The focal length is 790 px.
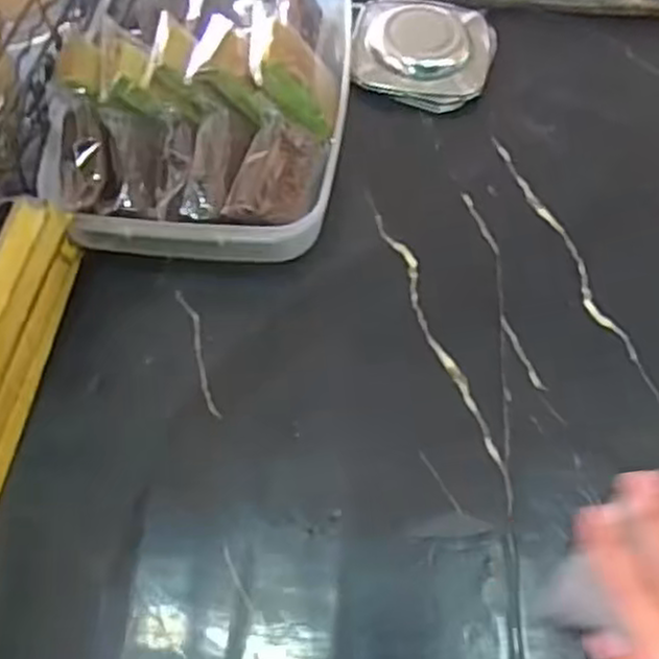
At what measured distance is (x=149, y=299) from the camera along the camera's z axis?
1.708 ft

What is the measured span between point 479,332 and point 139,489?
23.2 centimetres

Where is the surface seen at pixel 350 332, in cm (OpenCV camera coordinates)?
(1.3, 0.2, 50.8)

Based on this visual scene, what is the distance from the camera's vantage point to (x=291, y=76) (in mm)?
539

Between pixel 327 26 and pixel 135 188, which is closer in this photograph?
pixel 135 188

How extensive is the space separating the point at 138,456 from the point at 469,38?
421 mm

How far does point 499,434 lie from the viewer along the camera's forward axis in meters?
0.475

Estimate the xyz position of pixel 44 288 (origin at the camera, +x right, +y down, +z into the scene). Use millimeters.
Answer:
(-176, -25, 486)

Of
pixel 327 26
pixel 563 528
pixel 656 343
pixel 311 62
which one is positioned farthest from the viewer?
pixel 327 26

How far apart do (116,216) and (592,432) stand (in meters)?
0.323

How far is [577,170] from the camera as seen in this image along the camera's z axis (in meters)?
0.579

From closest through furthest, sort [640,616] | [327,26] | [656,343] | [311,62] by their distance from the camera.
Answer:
[640,616], [656,343], [311,62], [327,26]

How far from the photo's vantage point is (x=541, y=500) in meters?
0.455

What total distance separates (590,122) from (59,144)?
39.5cm

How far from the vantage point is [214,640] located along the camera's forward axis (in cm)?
41.3

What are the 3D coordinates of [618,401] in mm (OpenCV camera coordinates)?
(178, 44, 485)

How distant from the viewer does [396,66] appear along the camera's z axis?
0.626 meters

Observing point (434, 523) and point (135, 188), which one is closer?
point (434, 523)

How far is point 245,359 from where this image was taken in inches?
19.78

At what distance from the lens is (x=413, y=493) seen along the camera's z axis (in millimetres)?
459

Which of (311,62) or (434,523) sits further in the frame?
(311,62)

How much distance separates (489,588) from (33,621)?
0.806 feet

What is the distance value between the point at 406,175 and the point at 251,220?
0.134 meters
